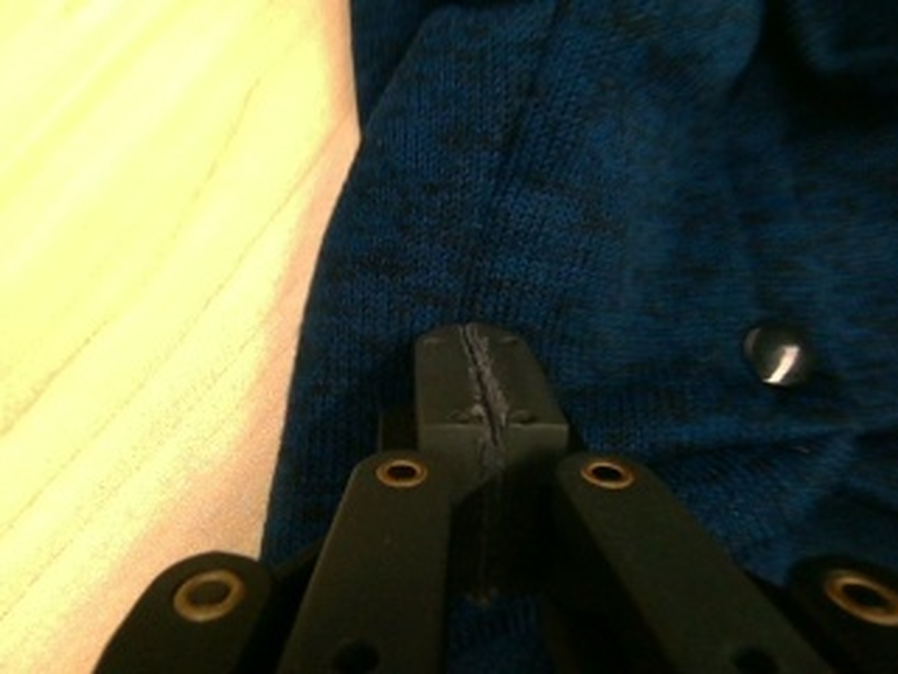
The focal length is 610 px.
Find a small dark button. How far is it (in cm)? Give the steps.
Pixel: (775, 355)
Endpoints: (764, 324), (793, 382)
Apparent span = sqrt((793 - 764)^2 + (382 - 324)^2) = 65 px
Actual span: about 1.2 cm
Distance = focal length * actual span / apparent span = 610 * 1.2 / 65 = 11.3 cm
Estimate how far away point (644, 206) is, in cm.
12.9
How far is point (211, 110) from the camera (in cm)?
13.8
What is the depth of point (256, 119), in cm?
13.8
